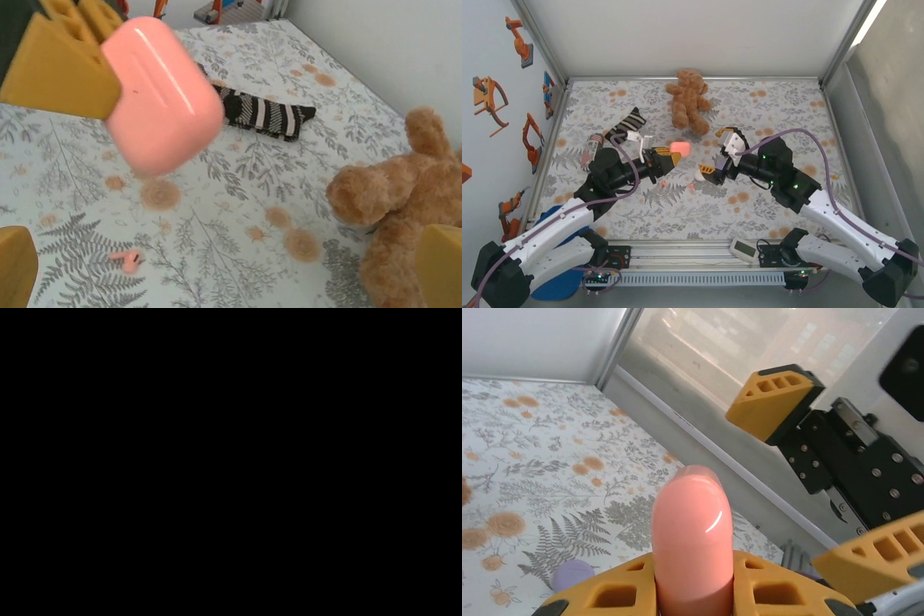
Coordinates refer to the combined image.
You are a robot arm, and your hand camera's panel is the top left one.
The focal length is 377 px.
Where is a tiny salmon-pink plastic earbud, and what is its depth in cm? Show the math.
Location: (127, 258)
Edges: (124, 250), (127, 274)
Apparent size = √((127 − 124)² + (274 − 250)²) = 24 px
Actual size ≈ 2.2 cm
Depth = focal length × actual size ÷ apparent size = 377 × 2.2 ÷ 24 = 34.6 cm
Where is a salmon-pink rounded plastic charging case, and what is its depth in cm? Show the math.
Location: (161, 95)
Edges: (108, 37), (193, 156)
Apparent size = √((193 − 108)² + (156 − 37)²) = 146 px
Actual size ≈ 5.8 cm
Depth = focal length × actual size ÷ apparent size = 377 × 5.8 ÷ 146 = 15.0 cm
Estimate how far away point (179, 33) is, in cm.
74.1
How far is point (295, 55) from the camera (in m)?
0.76
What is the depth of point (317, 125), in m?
0.60
